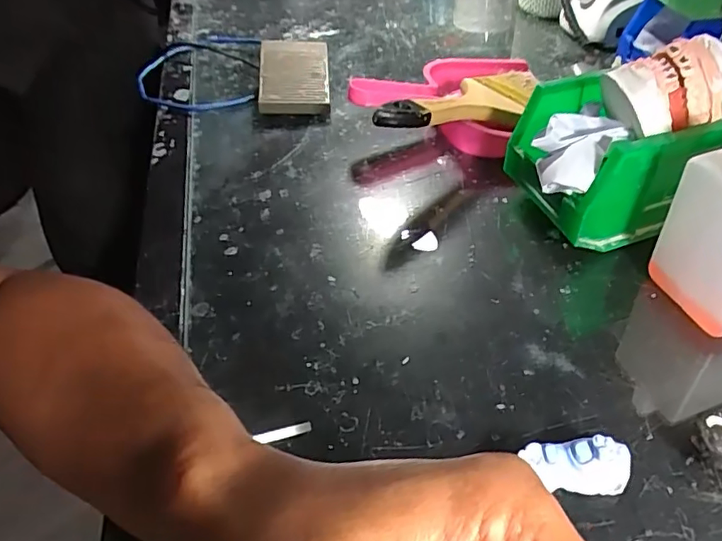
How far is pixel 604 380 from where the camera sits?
29.5cm

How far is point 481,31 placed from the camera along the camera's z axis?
0.81m

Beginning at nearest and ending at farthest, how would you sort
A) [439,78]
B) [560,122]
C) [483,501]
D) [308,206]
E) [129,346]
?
[483,501]
[129,346]
[560,122]
[308,206]
[439,78]

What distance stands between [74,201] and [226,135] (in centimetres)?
111.5

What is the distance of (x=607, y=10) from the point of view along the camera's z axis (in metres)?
0.58

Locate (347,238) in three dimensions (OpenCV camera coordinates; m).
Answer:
(-0.008, -0.024, 0.406)

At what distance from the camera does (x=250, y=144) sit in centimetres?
51.2

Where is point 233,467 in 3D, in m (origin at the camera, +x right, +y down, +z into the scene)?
(-0.037, 0.059, 0.171)

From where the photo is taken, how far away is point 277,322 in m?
0.36

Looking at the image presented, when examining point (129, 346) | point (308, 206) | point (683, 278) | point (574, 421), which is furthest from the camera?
point (308, 206)

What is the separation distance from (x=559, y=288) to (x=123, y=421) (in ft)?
0.86

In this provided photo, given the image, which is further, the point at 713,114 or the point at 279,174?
the point at 279,174

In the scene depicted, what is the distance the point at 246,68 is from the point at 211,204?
0.24 meters

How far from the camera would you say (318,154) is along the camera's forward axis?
490 millimetres

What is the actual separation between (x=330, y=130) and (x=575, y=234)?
0.884 ft

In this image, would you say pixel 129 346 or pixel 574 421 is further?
pixel 574 421

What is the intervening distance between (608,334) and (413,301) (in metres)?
0.12

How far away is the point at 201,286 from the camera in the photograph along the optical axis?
1.261 feet

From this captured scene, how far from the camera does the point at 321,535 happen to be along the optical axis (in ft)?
0.43

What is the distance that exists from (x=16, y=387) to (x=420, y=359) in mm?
196

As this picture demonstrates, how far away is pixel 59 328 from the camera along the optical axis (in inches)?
10.61

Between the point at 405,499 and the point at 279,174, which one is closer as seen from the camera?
the point at 405,499

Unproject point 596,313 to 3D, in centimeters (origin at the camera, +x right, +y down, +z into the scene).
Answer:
(15.1, 2.8, 33.4)
